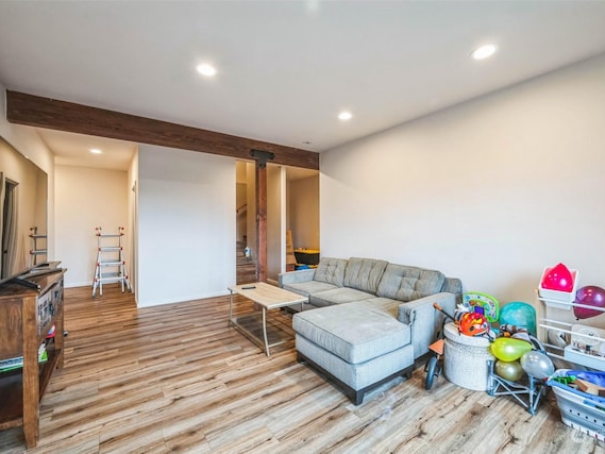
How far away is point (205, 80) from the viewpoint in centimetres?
258

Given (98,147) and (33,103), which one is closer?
(33,103)

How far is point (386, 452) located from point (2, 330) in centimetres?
233

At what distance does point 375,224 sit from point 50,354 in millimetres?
3814

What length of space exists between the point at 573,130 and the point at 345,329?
2.58 m

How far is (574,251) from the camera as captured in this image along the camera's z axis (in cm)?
227

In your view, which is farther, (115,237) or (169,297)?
(115,237)

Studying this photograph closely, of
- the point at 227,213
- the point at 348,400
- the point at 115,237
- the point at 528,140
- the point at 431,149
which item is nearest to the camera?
the point at 348,400

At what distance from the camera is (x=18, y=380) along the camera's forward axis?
2.06 m

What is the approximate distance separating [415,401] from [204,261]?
13.4ft

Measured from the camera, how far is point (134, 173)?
4853 millimetres

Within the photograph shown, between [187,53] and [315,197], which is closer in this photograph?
[187,53]

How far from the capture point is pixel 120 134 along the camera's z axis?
3.34 metres

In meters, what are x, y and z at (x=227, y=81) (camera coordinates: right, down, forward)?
(-0.71, -1.37, 2.59)

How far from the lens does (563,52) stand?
211cm

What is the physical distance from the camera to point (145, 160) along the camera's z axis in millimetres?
4499

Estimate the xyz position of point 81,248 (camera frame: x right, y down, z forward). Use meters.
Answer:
(-4.79, 0.46, 6.06)

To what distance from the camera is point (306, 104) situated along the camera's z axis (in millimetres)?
3084

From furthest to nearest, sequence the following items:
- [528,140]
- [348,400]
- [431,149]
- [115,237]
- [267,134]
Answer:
[115,237]
[267,134]
[431,149]
[528,140]
[348,400]

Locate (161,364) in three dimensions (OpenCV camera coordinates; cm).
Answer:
(-135, 131, 265)

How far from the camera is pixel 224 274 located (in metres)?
5.26

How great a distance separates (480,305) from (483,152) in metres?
1.58

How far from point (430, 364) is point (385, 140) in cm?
289
